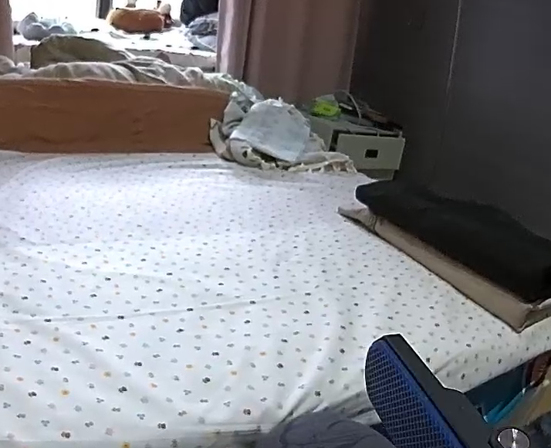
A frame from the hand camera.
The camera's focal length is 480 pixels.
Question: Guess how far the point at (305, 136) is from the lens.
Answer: 123 cm.

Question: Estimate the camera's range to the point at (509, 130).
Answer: 159 cm.

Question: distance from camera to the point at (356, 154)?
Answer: 189 cm.

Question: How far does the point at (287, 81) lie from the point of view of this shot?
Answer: 199 cm.

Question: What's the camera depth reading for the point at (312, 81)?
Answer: 207 cm.

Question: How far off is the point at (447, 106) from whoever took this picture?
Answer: 181 cm.

